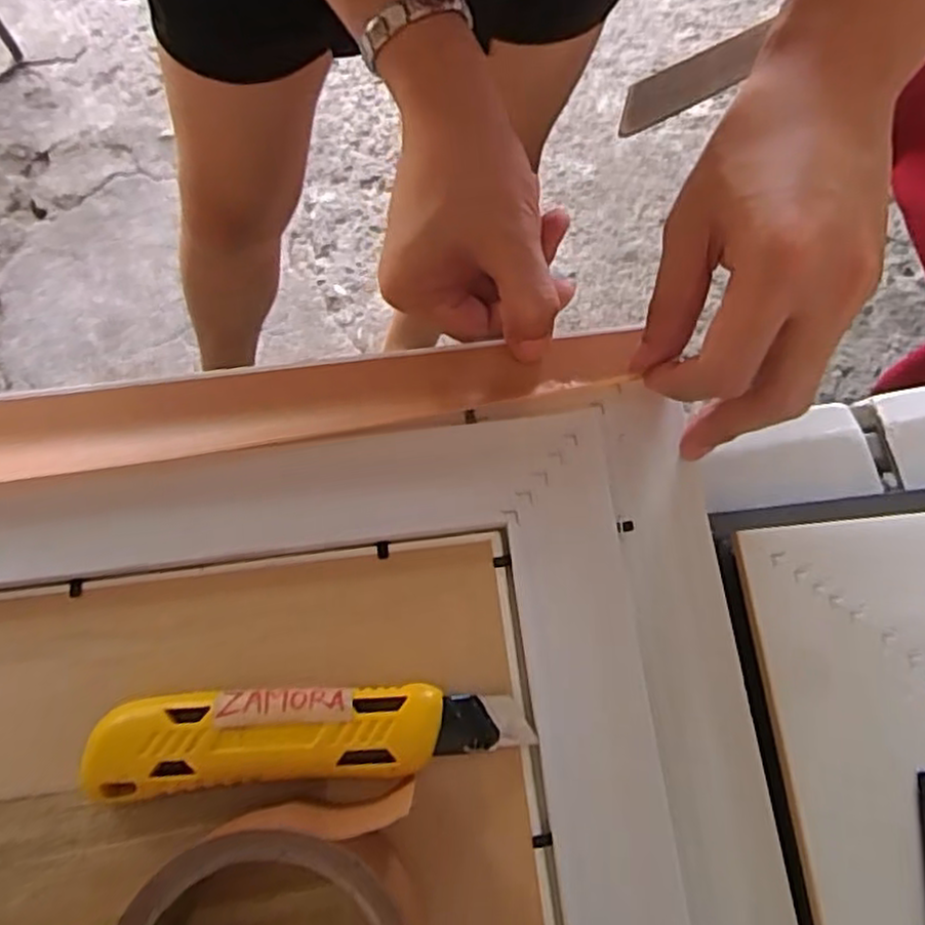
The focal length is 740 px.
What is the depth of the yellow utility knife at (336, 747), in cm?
27.6
